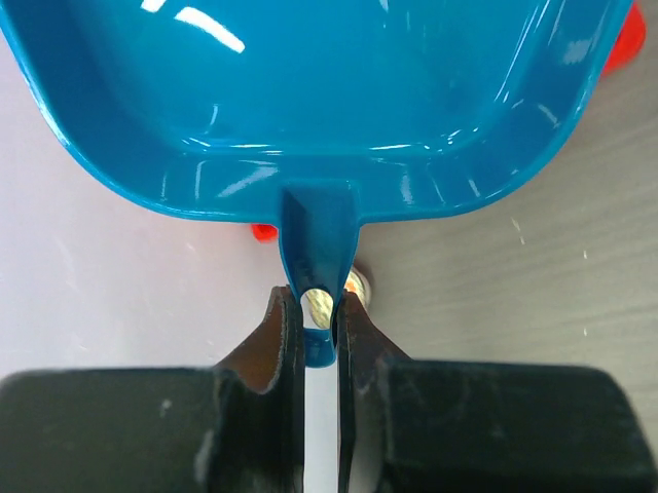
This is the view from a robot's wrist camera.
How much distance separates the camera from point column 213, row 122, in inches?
4.3 in

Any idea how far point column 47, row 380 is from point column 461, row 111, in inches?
4.1 in

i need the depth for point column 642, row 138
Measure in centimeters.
33.7 cm

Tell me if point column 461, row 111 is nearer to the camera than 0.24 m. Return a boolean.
True

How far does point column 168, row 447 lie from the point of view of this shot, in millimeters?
30 mm

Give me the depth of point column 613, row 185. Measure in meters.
0.352 m

